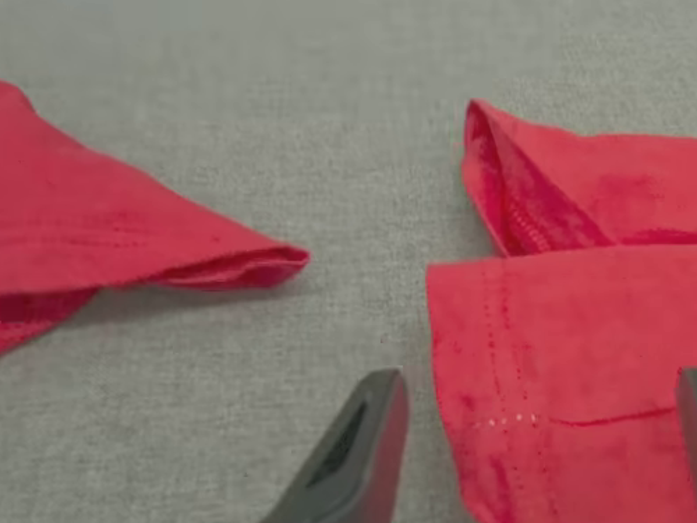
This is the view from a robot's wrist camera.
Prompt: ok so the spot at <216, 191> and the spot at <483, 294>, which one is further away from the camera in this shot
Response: the spot at <216, 191>

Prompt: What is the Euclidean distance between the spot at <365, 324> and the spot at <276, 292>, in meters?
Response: 0.027m

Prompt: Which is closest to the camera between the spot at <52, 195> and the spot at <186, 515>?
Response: the spot at <186, 515>

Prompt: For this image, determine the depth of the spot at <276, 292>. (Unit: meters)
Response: 0.200m

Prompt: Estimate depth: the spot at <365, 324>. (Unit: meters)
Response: 0.188m

